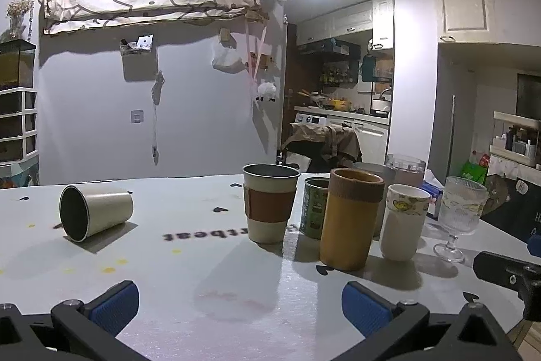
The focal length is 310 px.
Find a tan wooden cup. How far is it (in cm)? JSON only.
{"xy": [353, 224], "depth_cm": 35.6}
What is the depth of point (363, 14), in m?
2.088
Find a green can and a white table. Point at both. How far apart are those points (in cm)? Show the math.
Green can: pixel (313, 212), depth ≈ 45.9 cm
White table: pixel (200, 274), depth ≈ 36.3 cm
Gap in the image plane ≈ 17.6 cm
Depth gap = 45.9 − 36.3 = 9.6 cm
Distance = √(gap in the image plane² + depth gap²) = √(17.6² + 9.6²) = 20.0 cm
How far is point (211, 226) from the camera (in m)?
0.493
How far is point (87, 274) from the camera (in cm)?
33.6
